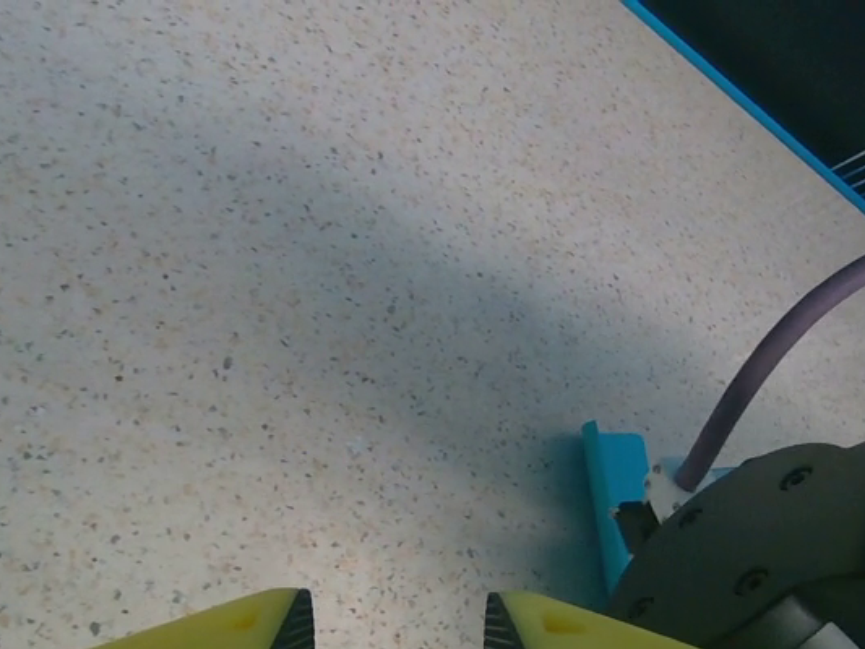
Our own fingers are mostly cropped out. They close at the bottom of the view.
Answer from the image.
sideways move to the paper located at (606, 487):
101 millimetres right
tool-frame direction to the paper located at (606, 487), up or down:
down
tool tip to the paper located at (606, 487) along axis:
189 millimetres
